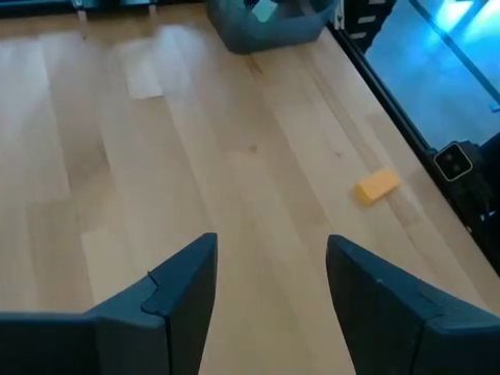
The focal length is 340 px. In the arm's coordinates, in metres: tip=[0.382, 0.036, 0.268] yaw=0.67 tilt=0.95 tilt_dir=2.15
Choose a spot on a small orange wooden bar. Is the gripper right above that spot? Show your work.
Small orange wooden bar: pixel (377, 186)
Spot straight below the gripper: (219, 362)
Gap right in the image: about 0.201 m
Gap up in the image: about 0.212 m
Image right, in the arm's axes = (cos(yaw), sin(yaw)) = (cos(0.67), sin(0.67)) = (0.784, 0.621)
Image up, in the arm's axes = (-sin(yaw), cos(yaw)) = (-0.621, 0.784)
Move = gap right * image right + gap up * image up = 0.201 * (0.784, 0.621) + 0.212 * (-0.621, 0.784) = (0.026, 0.291) m
New position = tip + move = (0.382, 0.036) + (0.026, 0.291) = (0.408, 0.327) m
Length of the move = sqrt(0.026^2 + 0.291^2) = 0.292 m
Lined up (within 0.02 m)? 0.292 >= 0.02, so no
